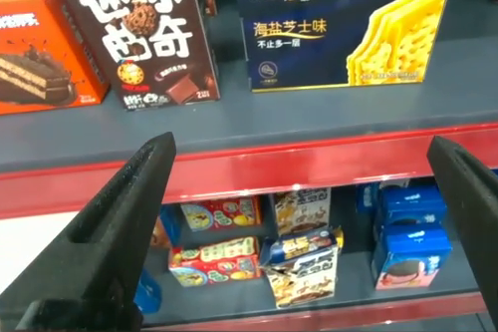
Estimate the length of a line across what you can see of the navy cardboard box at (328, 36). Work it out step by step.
Physical span ≈ 15.9 cm
Edges: (243, 36), (435, 36)
Span in the image = 435 − 243 = 192 px
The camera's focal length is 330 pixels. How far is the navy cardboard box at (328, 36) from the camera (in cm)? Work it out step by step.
Depth = focal length × physical span ÷ span in the image = 330 × 15.9 ÷ 192 = 27.3 cm
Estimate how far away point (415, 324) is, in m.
0.59
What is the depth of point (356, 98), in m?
0.29
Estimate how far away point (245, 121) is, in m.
0.28
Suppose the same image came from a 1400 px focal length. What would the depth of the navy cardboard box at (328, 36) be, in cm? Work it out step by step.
Depth = focal length × physical span ÷ span in the image = 1400 × 15.9 ÷ 192 = 115.9 cm
